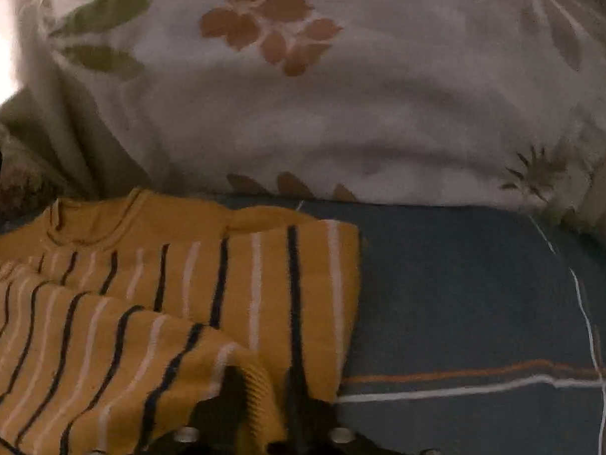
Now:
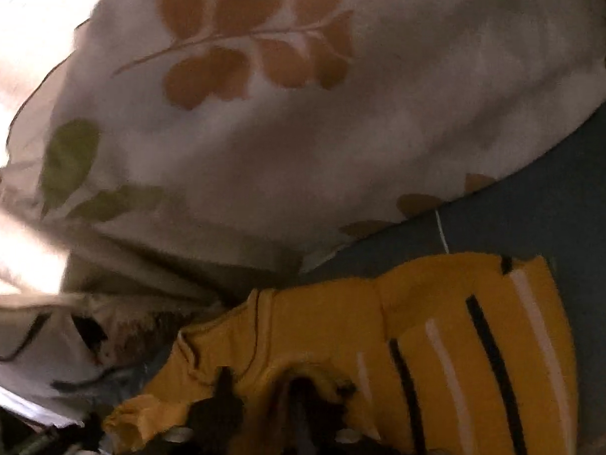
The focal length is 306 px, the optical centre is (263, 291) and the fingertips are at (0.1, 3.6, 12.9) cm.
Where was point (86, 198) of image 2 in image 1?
[93, 43]
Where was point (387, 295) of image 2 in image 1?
[237, 220]
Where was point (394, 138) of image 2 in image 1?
[304, 128]
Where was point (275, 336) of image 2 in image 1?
[136, 222]
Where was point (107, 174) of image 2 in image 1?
[122, 38]
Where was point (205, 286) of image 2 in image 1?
[93, 175]
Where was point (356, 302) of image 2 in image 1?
[211, 218]
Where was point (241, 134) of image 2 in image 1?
[220, 68]
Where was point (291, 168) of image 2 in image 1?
[229, 108]
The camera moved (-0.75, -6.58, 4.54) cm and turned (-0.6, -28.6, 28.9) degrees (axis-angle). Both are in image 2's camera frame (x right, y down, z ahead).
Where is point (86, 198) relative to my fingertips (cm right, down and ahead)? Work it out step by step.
Same point in image 1: (93, 43)
Lens distortion: too large to triangulate
Estimated depth: about 16.4 cm
Right of the camera: about -11.3 cm
Down from the camera: about -6.0 cm
From the fingertips = (right, down, depth) - fingertips = (-11.3, -6.0, 16.4) - (0.1, 3.6, 12.9) = (-11.4, -9.6, 3.5) cm
Would the fingertips close on that exact spot? no
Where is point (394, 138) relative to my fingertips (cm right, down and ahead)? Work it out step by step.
Same point in image 1: (304, 128)
Lens distortion: large, but it mostly cancels out here
With the camera's turn undone = (304, 128) rotated by (0.6, 28.6, -28.9) degrees = (371, 61)
Parallax in y = 61 - 138 = -77 px
Pixels from centre = 61 - 291 = -230 px
Depth = (focal length * move down - pixels from centre * move ahead) / parallax = (306 * (-6.58) - (-230) * 4.54) / (-77) = (-2013.48 - (-1044.2)) / (-77) = -969.28 / (-77) = 12.6 cm
Right of the camera: about 6.4 cm
Down from the camera: about -7.5 cm
From the fingertips = (right, down, depth) - fingertips = (6.4, -7.5, 12.6) - (0.1, 3.6, 12.9) = (6.3, -11.1, -0.3) cm
Would the fingertips close on that exact spot? no
